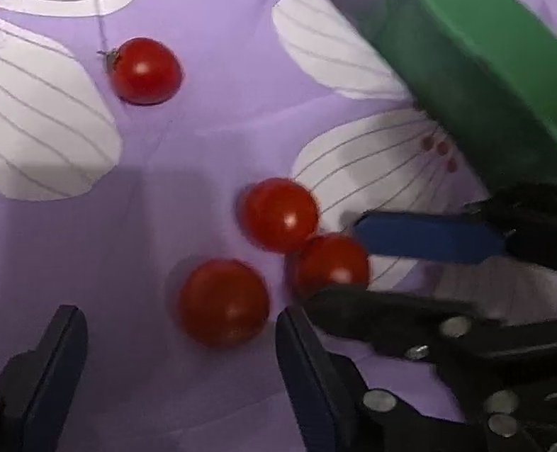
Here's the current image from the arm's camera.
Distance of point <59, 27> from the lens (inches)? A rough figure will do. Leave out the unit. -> 6
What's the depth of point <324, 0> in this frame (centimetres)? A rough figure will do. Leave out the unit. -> 21
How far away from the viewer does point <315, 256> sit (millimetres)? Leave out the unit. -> 149
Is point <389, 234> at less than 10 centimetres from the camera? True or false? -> false
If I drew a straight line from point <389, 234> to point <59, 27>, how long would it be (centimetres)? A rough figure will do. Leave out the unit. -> 16
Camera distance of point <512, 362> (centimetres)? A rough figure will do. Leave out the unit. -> 9
